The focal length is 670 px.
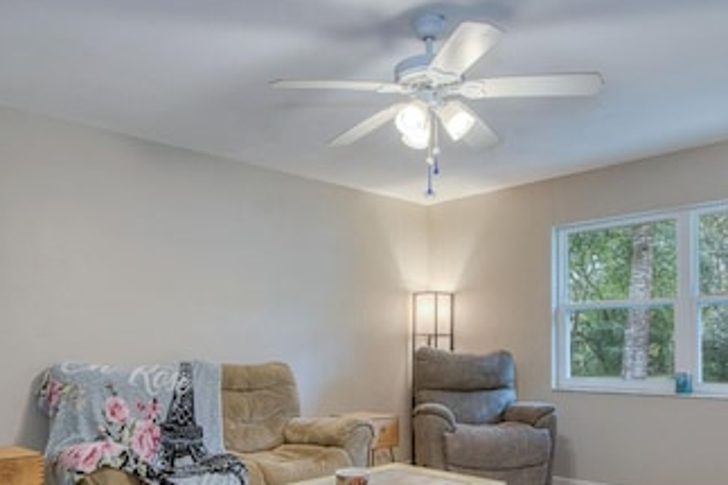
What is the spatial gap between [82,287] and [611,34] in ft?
9.84

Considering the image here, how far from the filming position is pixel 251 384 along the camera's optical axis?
4.18 metres

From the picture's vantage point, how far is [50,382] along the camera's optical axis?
11.3 ft

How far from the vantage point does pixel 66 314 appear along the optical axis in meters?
3.69

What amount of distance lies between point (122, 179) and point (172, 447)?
1652mm

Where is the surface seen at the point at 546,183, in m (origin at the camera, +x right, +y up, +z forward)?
(1.41, 0.43, 5.32)

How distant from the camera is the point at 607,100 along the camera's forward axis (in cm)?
364

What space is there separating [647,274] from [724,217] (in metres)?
0.60

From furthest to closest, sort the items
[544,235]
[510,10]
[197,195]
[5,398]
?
[544,235] → [197,195] → [5,398] → [510,10]

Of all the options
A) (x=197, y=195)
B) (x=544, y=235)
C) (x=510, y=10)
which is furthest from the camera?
(x=544, y=235)

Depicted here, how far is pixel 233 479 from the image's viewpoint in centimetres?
321

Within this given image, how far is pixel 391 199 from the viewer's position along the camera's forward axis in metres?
5.79

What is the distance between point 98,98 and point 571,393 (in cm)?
380

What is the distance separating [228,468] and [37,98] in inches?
85.0

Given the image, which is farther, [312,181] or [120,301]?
[312,181]

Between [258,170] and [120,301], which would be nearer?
[120,301]

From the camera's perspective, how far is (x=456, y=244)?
5.84m

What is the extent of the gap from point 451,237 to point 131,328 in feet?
9.69

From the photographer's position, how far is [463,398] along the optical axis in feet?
16.3

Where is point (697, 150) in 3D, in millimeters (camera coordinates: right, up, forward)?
(2181, 581, 4577)

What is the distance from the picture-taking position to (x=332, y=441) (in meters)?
3.84

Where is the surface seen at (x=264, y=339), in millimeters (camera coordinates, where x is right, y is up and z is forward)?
(-716, -705, 4692)

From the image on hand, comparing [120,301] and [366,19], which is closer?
[366,19]
